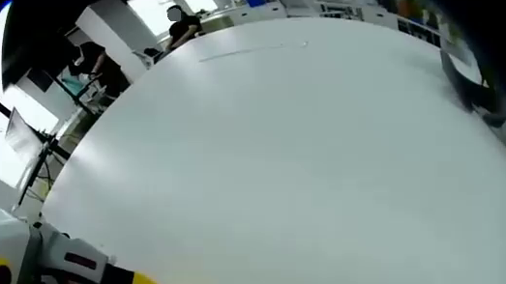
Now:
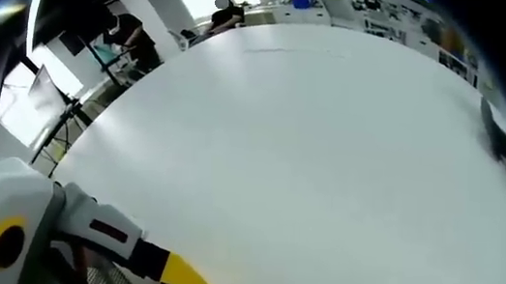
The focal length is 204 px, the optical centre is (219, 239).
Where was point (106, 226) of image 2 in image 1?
[78, 257]
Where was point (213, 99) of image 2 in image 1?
[172, 116]
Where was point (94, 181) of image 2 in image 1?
[75, 214]
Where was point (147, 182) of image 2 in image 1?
[119, 208]
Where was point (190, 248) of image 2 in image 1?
[160, 265]
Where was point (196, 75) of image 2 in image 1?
[158, 94]
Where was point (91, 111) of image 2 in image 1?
[69, 144]
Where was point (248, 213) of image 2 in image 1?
[208, 223]
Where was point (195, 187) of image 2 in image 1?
[160, 206]
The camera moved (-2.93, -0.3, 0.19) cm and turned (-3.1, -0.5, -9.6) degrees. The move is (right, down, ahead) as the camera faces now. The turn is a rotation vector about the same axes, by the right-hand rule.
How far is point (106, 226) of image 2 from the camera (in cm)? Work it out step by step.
In image 1: (78, 257)
Lens distortion: too large to triangulate
Depth ≈ 11.8 cm
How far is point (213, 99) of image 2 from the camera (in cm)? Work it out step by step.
In image 1: (172, 116)
Lens distortion: too large to triangulate
Depth ≈ 28.2 cm
